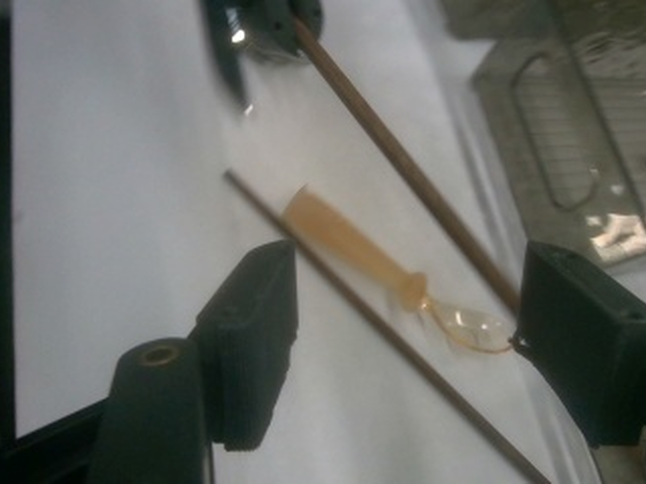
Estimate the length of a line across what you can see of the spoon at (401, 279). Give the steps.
True span ≈ 13.6 cm
Edges: (289, 204), (507, 350)
Span in the image = √((507 - 289)² + (350 - 204)²) = 262 px
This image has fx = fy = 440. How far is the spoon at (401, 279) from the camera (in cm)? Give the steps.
Distance = focal length × true span / span in the image = 440 × 13.6 / 262 = 22.8 cm
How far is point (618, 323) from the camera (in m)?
0.07
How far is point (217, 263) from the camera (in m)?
0.20
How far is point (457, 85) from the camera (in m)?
0.29
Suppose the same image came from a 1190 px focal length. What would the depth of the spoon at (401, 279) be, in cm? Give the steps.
Distance = focal length × true span / span in the image = 1190 × 13.6 / 262 = 61.8 cm
